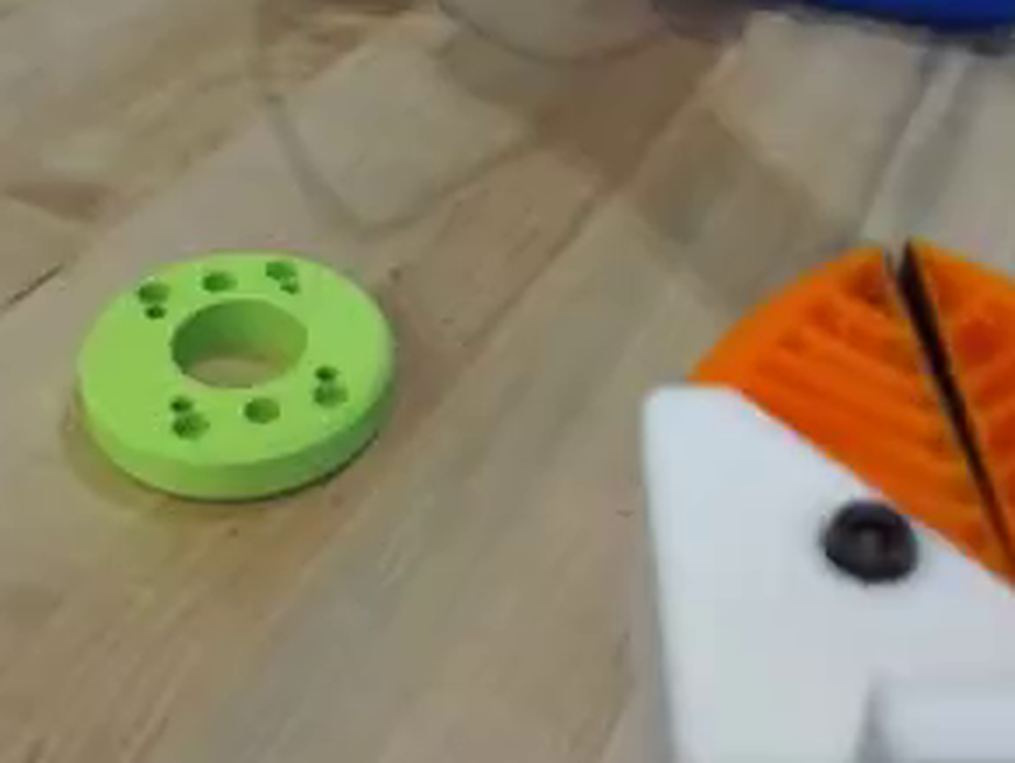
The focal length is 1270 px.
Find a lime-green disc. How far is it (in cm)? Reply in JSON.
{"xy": [239, 344], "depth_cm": 39.0}
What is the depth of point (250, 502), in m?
0.350
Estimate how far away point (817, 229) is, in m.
0.480
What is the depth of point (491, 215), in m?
0.465
